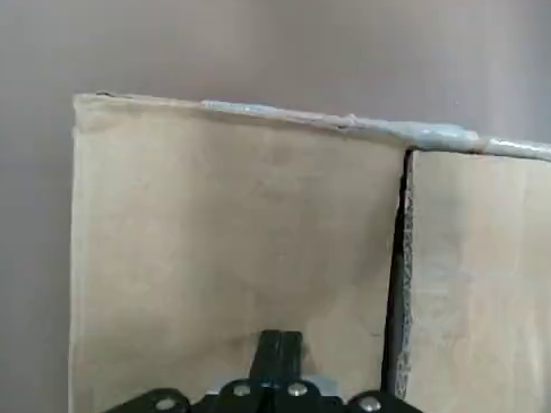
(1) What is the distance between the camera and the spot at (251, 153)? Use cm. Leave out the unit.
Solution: 15.9
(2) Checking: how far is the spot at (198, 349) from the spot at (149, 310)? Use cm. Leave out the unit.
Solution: 2.2
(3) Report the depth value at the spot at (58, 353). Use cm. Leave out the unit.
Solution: 31.4
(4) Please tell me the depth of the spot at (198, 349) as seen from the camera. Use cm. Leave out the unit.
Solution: 15.9
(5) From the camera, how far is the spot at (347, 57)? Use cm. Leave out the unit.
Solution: 36.9
